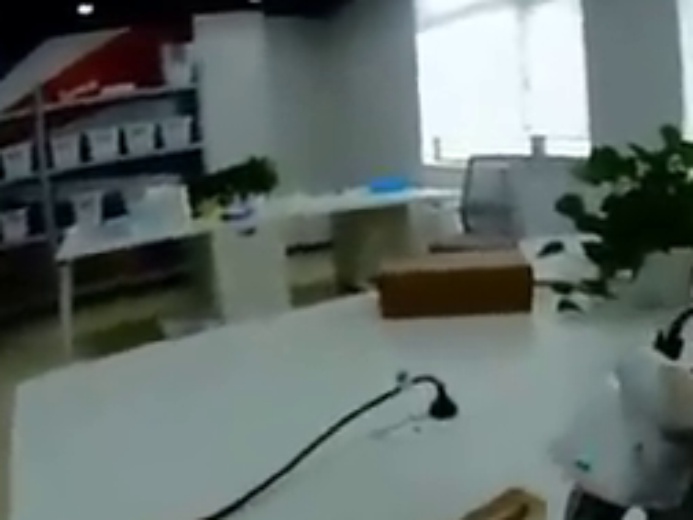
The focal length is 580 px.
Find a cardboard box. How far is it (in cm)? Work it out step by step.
Location: (488, 279)
Opposite edges: (377, 287), (531, 280)
Apparent span = √((531 - 377)² + (287 - 280)²) = 154 px
True span ≈ 29.8 cm
Depth = focal length · true span / apparent span = 580 · 29.8 / 154 = 112.2 cm
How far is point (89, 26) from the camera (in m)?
4.42
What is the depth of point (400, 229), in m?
3.51
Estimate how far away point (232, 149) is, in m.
5.30
